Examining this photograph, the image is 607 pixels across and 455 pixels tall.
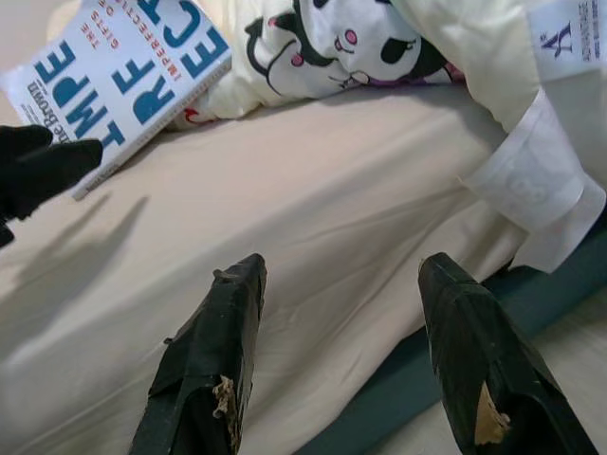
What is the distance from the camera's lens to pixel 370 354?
0.32 m

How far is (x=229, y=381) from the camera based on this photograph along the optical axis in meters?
0.07

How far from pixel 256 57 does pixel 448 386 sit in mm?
278

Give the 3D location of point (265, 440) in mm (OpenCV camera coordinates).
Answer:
(-32, 182, 321)

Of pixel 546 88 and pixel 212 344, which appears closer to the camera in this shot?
pixel 212 344

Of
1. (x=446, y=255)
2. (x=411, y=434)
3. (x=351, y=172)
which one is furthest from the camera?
(x=411, y=434)

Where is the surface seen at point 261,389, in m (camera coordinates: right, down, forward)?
(-0.032, 0.126, 0.291)

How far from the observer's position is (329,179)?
0.26 m

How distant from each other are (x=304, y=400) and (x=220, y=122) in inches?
9.82

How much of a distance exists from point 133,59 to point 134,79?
1.8cm

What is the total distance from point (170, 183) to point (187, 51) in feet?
0.38

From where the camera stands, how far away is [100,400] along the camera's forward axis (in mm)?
239

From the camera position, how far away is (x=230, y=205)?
0.26 metres

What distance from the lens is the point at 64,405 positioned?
23.2 centimetres

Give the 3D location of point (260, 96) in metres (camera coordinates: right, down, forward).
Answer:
(-0.036, -0.105, 0.321)

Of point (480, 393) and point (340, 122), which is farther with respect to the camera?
point (340, 122)

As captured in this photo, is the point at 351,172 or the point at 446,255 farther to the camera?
the point at 351,172

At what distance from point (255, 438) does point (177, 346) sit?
0.946 feet

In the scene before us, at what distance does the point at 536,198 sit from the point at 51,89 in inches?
16.19

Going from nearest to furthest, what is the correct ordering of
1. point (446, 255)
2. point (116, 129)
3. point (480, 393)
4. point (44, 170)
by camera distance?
point (480, 393) → point (446, 255) → point (44, 170) → point (116, 129)

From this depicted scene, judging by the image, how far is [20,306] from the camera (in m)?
0.25

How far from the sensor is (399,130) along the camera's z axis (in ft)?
0.89

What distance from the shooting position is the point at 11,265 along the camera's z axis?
29.2cm
